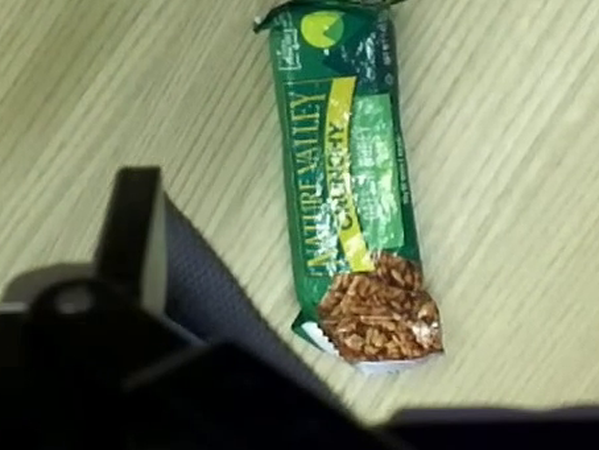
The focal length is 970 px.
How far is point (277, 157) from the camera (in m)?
0.350
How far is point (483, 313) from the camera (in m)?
0.348
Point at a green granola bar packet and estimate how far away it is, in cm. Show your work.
Pixel: (366, 302)
Opposite edges: (286, 186), (407, 174)
Size in pixels = √((407 - 286)² + (186 - 174)²) = 122 px
Real size ≈ 4.1 cm
Distance from the camera = focal length × real size / size in pixels = 970 × 4.1 / 122 = 32.6 cm
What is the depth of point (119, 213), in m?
0.140
